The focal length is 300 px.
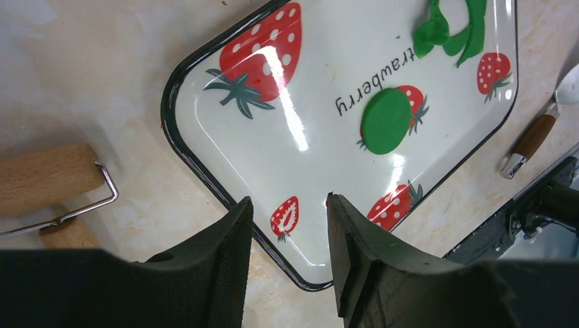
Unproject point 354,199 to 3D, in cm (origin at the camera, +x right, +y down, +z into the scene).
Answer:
(6.3, 3.6, 30.8)

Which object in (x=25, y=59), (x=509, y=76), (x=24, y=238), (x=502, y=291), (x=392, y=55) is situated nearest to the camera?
(x=502, y=291)

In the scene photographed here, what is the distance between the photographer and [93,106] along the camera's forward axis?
0.575ft

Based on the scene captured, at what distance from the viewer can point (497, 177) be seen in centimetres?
45.1

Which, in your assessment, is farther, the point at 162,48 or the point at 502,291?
the point at 162,48

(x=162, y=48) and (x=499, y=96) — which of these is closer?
(x=162, y=48)

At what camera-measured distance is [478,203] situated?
448 mm

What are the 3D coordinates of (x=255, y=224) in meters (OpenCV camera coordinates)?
(-0.034, 0.052, 0.256)

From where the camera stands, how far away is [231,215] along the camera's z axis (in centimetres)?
11.5

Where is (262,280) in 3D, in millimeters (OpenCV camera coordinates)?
(-31, 114, 288)

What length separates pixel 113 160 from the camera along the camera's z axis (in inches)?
7.48

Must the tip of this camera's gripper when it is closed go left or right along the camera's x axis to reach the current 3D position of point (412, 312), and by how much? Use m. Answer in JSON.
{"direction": "right", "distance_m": 0.021}

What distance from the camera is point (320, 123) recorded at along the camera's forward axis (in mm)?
256

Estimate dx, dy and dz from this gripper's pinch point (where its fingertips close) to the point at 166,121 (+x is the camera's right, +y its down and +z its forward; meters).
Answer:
(-0.081, -0.046, 0.037)

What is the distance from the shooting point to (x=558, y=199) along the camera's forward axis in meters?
0.498

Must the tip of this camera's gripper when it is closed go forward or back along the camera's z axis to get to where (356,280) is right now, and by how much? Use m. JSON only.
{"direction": "back", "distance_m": 0.066}

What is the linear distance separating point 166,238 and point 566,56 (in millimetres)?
572

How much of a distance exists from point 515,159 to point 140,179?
0.482m

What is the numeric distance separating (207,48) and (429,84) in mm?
229

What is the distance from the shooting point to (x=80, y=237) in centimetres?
17.6

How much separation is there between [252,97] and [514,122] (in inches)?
15.77

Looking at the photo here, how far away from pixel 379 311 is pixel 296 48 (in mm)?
200

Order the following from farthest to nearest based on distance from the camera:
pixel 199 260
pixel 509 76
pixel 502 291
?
pixel 509 76, pixel 199 260, pixel 502 291

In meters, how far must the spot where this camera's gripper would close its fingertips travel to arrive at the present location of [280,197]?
0.114

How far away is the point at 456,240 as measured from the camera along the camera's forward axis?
45.5 cm

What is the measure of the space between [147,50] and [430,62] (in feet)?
0.838
